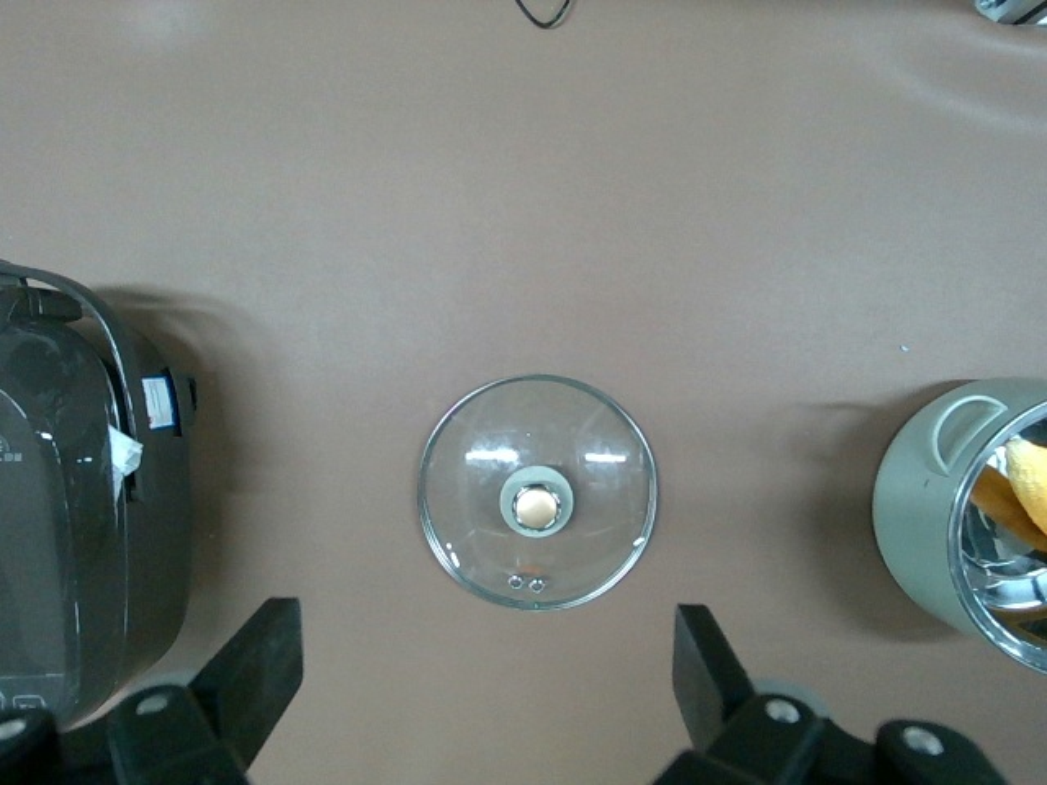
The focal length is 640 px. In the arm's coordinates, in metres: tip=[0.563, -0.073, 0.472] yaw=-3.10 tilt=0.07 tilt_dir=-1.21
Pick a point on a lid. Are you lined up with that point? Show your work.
Lid: pixel (540, 478)
Going straight down, the gripper lands at: (529, 450)
Offset right in the picture ≈ 0.011 m
Offset up in the picture ≈ -0.022 m
Picture right, in the arm's axes = (cos(yaw), sin(yaw)) = (cos(-3.10), sin(-3.10)) = (-0.999, -0.042)
Picture up, in the arm's axes = (-sin(yaw), cos(yaw)) = (0.042, -0.999)
Move = offset right · picture right + offset up · picture up = 0.011 · (-0.999, -0.042) + (-0.022) · (0.042, -0.999) = (-0.012, 0.022) m
New position = tip + move = (0.563, -0.073) + (-0.012, 0.022) = (0.551, -0.051) m
Length of the move = √((-0.012)² + 0.022²) = 0.025 m
Lined up (within 0.02 m)? 0.025 ≥ 0.02, so no
